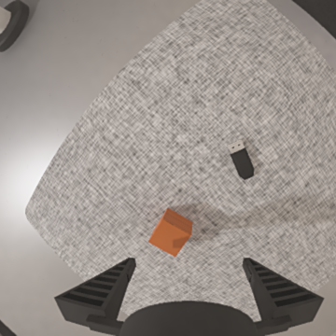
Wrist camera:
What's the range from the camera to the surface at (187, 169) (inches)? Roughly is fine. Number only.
8

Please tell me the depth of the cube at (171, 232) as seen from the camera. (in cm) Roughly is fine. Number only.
17

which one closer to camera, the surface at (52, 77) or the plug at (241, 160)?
plug at (241, 160)

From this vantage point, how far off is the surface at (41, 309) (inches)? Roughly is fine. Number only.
11

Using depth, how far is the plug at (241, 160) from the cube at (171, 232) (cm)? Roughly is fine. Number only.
9

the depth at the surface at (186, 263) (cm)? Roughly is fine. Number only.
21

